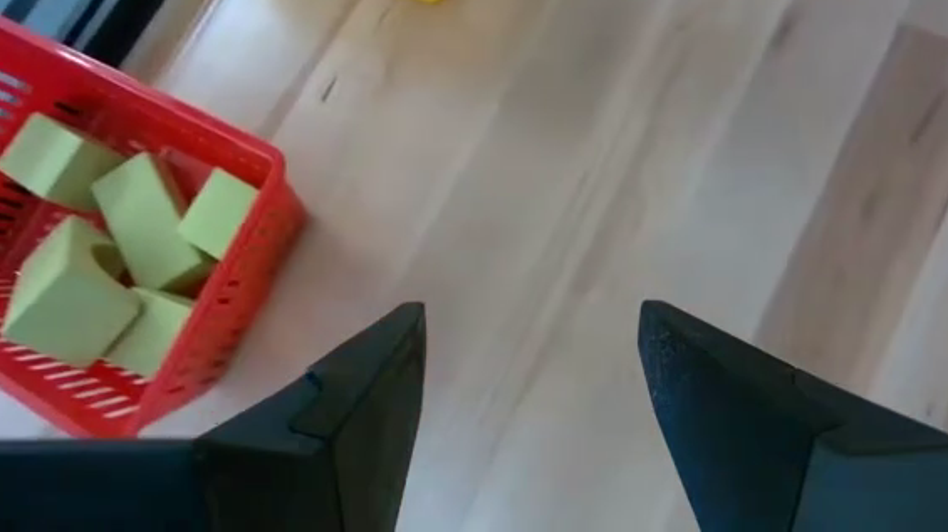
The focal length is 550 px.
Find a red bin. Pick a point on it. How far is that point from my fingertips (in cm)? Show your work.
Where the fingertips would meet: pixel (540, 330), depth ≈ 11.0 cm
Red bin: pixel (227, 272), depth ≈ 18.7 cm
Forward = object depth - fingertip depth = 18.7 - 11.0 = 7.7 cm
Right of the fingertips ≈ -10.1 cm
Down from the fingertips ≈ -0.6 cm
Straight-line distance = sqrt(forward^2 + right^2 + down^2) = sqrt(7.7^2 + (-10.1)^2 + (-0.6)^2) = 12.7 cm
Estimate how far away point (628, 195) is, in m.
0.226
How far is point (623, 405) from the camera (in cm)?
21.0
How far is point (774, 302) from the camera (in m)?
0.210
